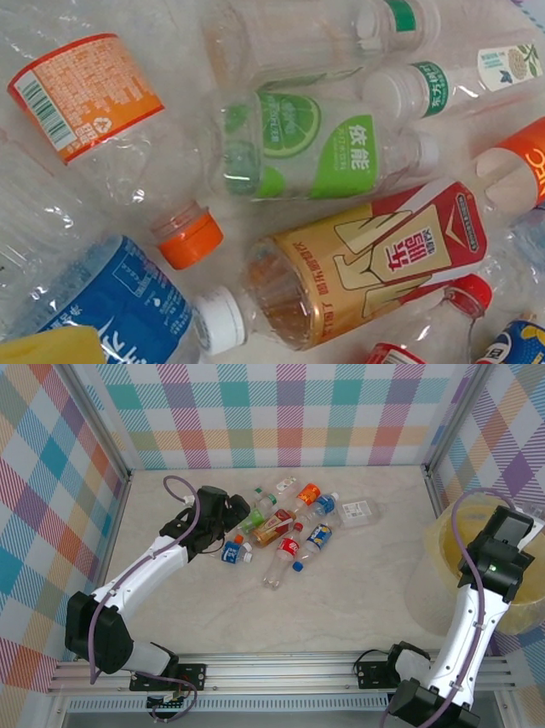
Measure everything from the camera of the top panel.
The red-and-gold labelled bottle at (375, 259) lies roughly 0.172 meters from the fingertips.
